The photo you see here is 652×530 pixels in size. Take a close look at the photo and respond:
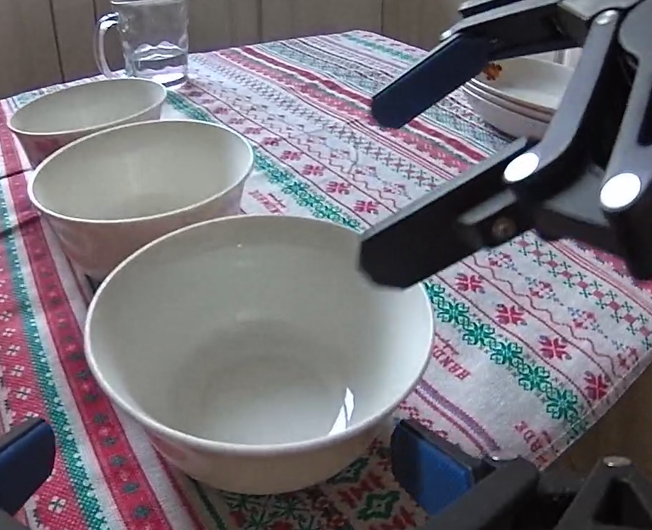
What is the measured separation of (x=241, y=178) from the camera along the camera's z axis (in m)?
0.232

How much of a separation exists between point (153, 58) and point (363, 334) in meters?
0.412

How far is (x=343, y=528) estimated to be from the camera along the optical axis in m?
0.155

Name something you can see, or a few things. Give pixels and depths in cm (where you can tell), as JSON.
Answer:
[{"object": "patterned tablecloth", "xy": [500, 319], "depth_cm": 24.4}, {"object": "glass mug", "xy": [148, 35]}]

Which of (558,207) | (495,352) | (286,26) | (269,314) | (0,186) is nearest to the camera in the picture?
(558,207)

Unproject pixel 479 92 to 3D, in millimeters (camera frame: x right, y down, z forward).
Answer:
(129, -139, 404)

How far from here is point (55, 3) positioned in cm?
84.6

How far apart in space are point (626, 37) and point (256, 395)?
0.554ft

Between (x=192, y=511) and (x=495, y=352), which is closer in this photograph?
(x=192, y=511)

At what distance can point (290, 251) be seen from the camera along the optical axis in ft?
0.673

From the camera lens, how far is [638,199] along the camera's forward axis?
0.249 ft

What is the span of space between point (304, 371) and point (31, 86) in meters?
0.992

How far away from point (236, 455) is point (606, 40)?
0.141 metres

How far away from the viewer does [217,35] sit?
110.2 centimetres

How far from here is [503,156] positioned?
0.372ft

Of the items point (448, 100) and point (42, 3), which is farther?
point (42, 3)

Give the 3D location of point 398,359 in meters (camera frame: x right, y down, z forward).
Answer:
(0.024, 0.030, 0.172)

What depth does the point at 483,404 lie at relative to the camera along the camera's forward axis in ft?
0.658
